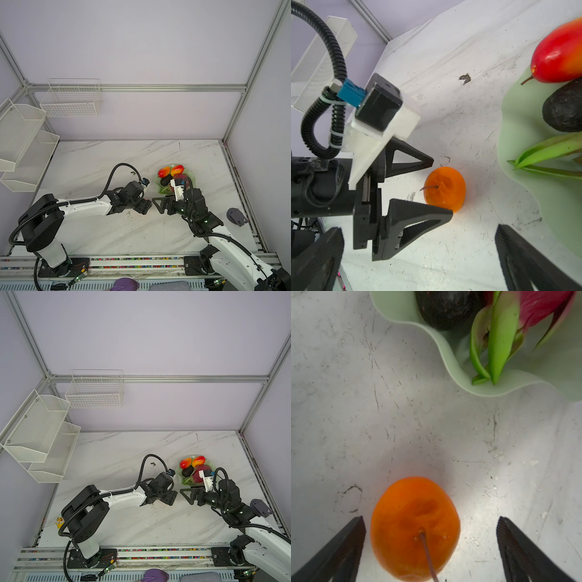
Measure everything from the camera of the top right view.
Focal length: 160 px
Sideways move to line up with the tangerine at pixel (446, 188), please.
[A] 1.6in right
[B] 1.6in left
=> A
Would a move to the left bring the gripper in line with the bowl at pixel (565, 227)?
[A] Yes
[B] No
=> B
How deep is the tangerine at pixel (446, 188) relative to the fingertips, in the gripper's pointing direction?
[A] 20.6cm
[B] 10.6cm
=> B
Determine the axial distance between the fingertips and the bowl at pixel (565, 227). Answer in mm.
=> 18mm
